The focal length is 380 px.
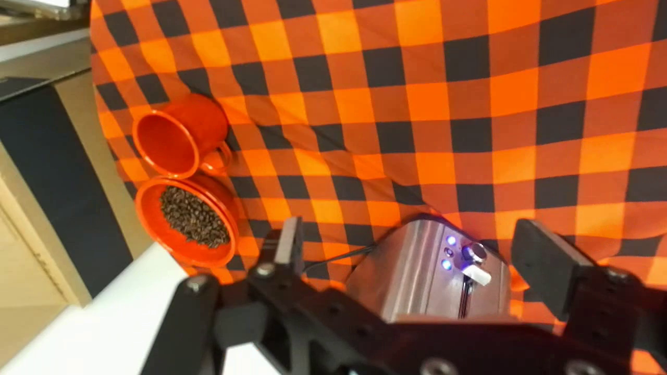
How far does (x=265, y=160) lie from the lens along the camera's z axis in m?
0.519

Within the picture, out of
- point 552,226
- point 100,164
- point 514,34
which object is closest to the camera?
point 514,34

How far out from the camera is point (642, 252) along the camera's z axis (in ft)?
1.325

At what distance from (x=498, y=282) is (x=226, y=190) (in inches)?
14.93

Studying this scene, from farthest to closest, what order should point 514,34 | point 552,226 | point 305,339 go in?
1. point 552,226
2. point 514,34
3. point 305,339

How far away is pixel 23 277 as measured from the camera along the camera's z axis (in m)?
0.872

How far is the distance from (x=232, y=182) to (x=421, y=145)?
0.284 metres

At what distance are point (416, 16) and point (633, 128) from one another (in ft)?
0.720

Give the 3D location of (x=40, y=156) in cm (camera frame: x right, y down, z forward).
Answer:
(-59.7, -6.7, 77.8)

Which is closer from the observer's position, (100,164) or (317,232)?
(317,232)

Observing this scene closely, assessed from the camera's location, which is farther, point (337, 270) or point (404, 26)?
point (337, 270)

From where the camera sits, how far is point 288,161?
19.94 inches

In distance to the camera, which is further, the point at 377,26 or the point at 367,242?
the point at 367,242

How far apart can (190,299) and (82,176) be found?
0.938 m

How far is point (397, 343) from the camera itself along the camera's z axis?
8.0cm

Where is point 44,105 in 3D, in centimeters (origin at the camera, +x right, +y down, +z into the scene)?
(-58.1, -16.7, 76.6)

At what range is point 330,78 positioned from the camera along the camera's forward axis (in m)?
0.419

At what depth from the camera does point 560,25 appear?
0.320m

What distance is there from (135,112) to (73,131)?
1.300ft

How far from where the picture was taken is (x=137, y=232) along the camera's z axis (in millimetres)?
1036

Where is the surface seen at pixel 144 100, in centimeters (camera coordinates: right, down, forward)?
(-26.5, -12.4, 53.2)

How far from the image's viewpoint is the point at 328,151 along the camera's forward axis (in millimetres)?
475

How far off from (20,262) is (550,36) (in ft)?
3.536
